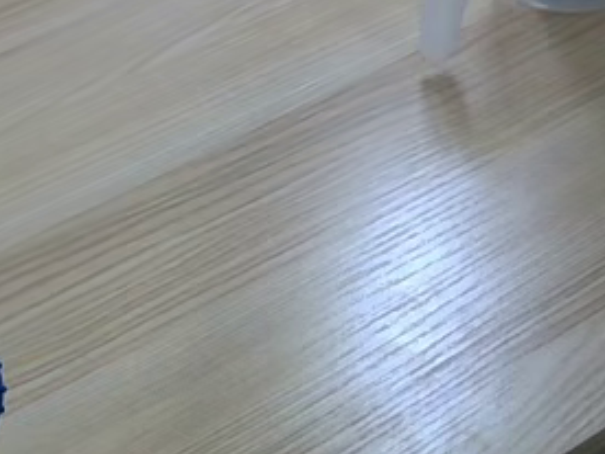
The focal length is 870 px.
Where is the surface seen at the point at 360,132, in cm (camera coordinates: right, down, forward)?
(2.5, -4.1, 39.0)

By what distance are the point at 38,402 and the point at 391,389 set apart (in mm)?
129

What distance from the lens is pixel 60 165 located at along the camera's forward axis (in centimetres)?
39.7

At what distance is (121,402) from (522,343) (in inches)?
5.71

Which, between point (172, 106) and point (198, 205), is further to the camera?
point (172, 106)

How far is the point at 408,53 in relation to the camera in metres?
0.424

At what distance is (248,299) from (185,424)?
0.189 feet

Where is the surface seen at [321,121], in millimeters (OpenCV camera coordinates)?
(8, -46, 397)

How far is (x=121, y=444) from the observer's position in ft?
0.965

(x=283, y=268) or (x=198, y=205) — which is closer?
(x=283, y=268)

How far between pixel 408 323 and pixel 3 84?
0.253 meters

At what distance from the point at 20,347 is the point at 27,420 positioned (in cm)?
3.4

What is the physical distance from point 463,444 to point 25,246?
0.658ft

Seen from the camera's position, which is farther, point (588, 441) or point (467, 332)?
point (467, 332)

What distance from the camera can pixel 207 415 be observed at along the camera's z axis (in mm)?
298

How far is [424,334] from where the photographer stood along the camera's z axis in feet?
1.025

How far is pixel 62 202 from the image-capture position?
380 millimetres

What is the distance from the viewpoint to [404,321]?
0.317m

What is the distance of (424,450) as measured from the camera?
280mm

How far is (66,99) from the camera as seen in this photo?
1.409 ft

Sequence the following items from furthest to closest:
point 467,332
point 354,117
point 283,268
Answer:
1. point 354,117
2. point 283,268
3. point 467,332

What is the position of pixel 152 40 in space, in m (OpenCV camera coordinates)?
(-0.077, -0.094, 0.454)

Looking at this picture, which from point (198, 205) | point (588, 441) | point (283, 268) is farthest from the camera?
point (198, 205)
